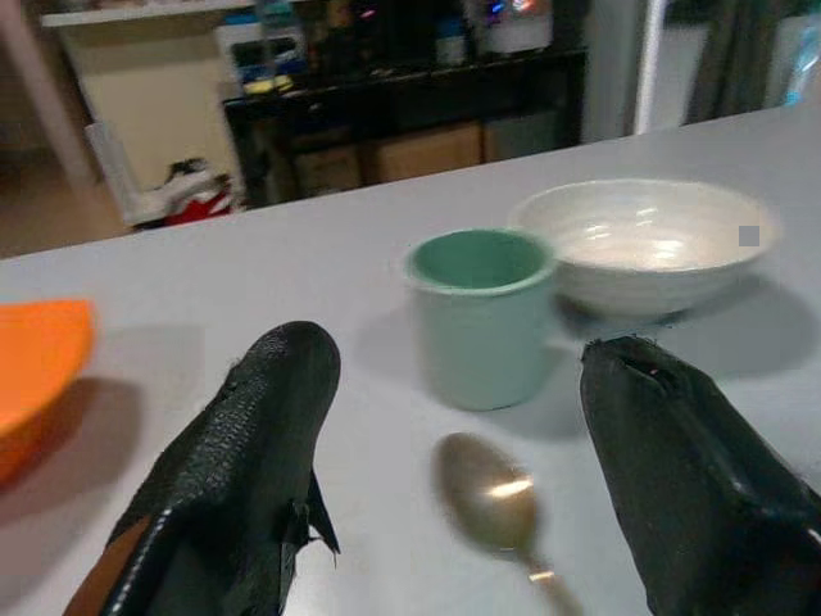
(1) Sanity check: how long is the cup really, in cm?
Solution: About 10.4cm
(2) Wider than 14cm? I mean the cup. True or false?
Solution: False
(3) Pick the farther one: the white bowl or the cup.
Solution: The white bowl
